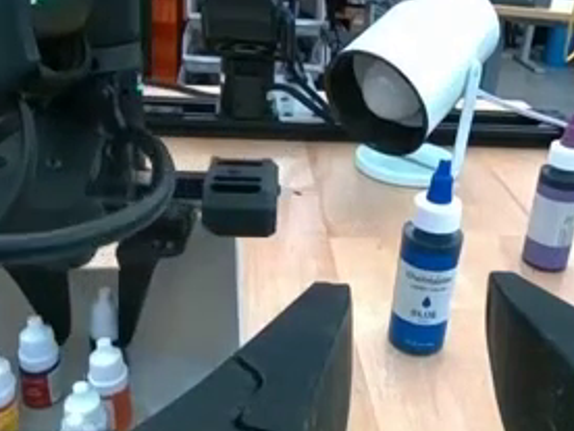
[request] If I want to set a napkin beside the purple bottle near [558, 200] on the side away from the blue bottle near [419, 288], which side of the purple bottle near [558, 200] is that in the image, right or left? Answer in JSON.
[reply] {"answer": "right"}
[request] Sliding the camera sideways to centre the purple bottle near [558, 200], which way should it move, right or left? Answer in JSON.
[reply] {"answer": "right"}
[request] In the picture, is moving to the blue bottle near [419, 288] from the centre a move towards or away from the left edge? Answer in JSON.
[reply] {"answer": "away from"}
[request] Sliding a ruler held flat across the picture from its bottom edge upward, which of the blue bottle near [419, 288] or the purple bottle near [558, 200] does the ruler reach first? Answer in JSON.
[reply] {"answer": "the blue bottle"}
